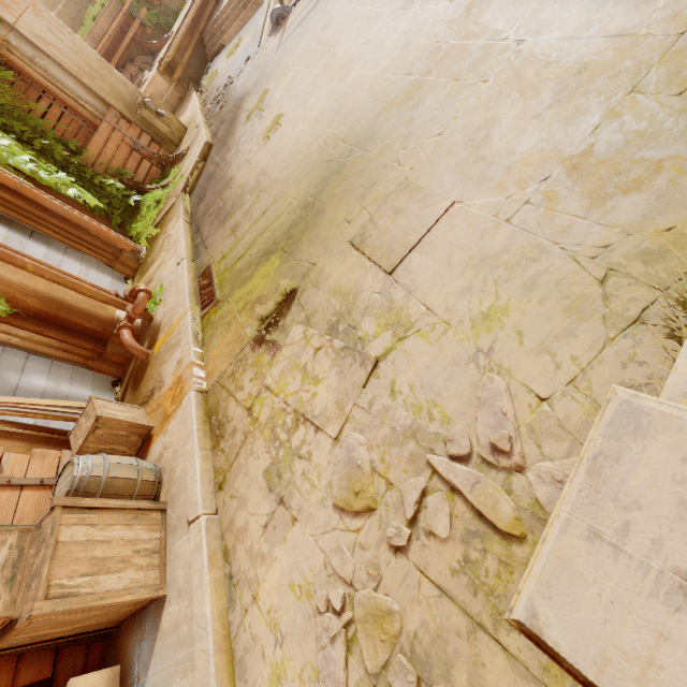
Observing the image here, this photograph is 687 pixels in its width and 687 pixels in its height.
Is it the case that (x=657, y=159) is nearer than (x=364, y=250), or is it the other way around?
(x=657, y=159)

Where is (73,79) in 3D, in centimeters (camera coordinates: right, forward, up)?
(-649, 826, 634)

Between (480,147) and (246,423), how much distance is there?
344 cm

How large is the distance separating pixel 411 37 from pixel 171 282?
515cm

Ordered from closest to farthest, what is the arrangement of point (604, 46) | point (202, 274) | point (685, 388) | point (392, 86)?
1. point (685, 388)
2. point (604, 46)
3. point (392, 86)
4. point (202, 274)

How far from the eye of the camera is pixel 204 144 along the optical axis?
26.8 ft

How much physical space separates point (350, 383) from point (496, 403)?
1.19 metres

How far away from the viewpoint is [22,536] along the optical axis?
9.27 feet

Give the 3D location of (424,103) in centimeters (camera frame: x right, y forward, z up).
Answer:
(90, 380, 265)

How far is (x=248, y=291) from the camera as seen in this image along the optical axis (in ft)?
15.1

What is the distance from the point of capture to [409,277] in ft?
9.80

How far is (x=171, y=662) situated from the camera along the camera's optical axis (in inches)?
109

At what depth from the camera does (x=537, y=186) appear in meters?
2.56

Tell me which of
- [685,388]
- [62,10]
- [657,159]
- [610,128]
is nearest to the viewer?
[685,388]

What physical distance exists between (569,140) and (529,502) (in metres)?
2.56

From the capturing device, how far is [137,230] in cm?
838

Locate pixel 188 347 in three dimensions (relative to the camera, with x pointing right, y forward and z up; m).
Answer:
(-2.10, 4.64, -0.05)

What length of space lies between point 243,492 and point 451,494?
78.9 inches

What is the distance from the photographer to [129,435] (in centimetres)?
424

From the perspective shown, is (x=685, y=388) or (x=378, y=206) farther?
(x=378, y=206)

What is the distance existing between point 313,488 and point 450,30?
5.22m

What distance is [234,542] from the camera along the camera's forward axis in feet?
10.0

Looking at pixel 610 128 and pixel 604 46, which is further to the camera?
pixel 604 46
